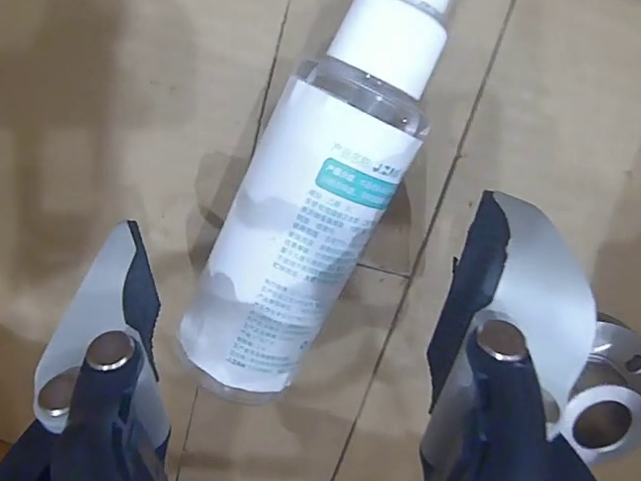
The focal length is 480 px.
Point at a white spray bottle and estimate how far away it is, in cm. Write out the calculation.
Location: (329, 199)
Edge pixels: (277, 103), (406, 175)
Apparent span = √((406 − 277)² + (175 − 103)²) = 148 px
True span ≈ 3.6 cm
Distance = focal length × true span ÷ apparent span = 480 × 3.6 ÷ 148 = 11.7 cm
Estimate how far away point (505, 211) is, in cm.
10.2
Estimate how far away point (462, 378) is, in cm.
7.9
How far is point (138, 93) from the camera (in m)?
0.15
